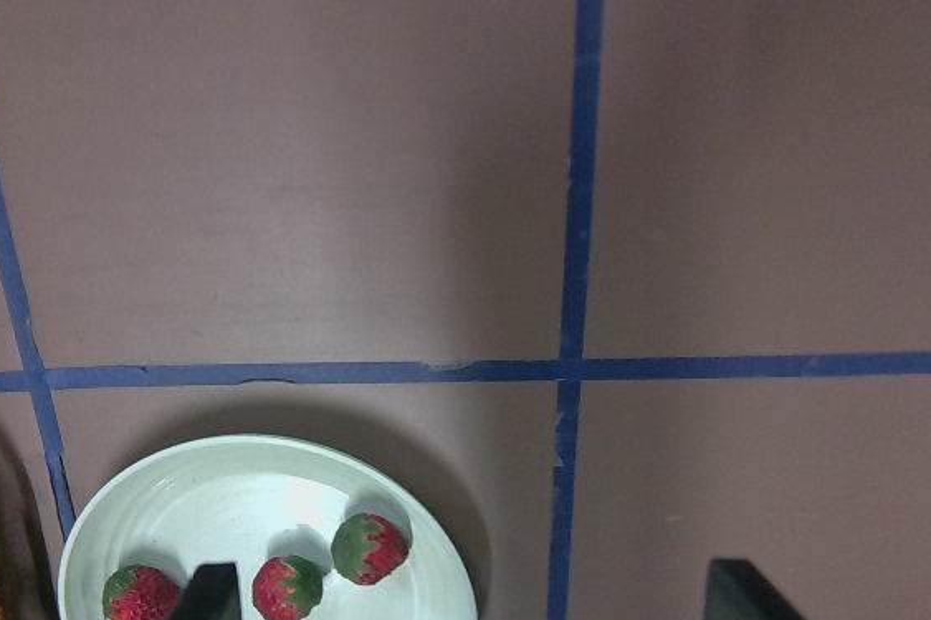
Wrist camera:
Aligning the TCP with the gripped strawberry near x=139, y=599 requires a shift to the left.
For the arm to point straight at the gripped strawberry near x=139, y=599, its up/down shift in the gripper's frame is 9.4 centimetres down.
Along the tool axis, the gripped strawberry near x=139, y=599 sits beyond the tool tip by 17.6 centimetres.
